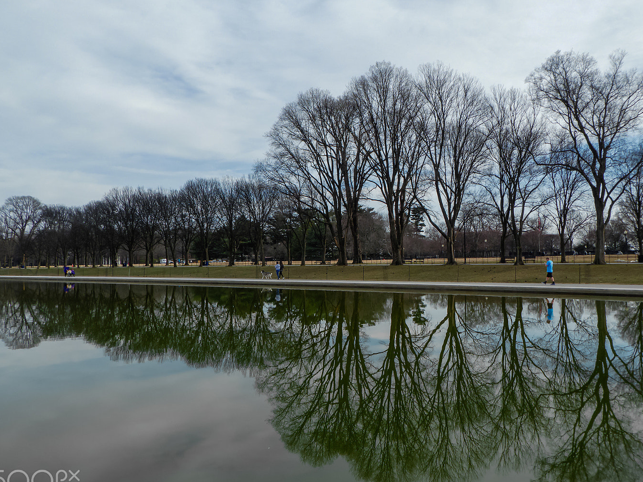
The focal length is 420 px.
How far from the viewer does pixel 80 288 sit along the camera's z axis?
3418cm

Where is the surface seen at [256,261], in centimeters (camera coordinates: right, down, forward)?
(-971, 309, 6352)

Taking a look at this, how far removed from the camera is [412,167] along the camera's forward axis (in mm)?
37019

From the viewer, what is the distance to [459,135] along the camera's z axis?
35.9 m

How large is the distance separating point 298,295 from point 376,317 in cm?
988

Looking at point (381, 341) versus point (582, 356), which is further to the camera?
point (381, 341)

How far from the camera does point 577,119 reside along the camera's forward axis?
31363 millimetres

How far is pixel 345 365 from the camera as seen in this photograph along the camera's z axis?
9.05m

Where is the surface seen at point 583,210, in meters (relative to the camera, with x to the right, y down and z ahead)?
(29.96, -3.50, 46.10)

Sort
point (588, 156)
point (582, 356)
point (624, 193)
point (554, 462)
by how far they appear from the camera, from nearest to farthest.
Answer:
point (554, 462) < point (582, 356) < point (588, 156) < point (624, 193)

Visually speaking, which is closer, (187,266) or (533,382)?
(533,382)

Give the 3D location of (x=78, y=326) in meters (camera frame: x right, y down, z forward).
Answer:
(-8.35, 2.98, 14.80)

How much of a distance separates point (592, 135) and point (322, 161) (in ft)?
75.6

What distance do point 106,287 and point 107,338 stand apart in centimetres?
2612

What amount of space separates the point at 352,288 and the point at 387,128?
16.3 m

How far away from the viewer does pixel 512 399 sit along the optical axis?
21.9 feet

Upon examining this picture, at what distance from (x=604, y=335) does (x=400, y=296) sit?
1269 cm

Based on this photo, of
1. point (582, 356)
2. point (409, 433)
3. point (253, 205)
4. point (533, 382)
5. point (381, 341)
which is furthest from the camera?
point (253, 205)

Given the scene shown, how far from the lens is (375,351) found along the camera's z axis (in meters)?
10.1

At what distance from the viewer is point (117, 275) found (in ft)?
179

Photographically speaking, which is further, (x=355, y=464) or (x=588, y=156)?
(x=588, y=156)

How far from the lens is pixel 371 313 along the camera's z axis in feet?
54.2

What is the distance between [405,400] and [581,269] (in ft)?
97.7
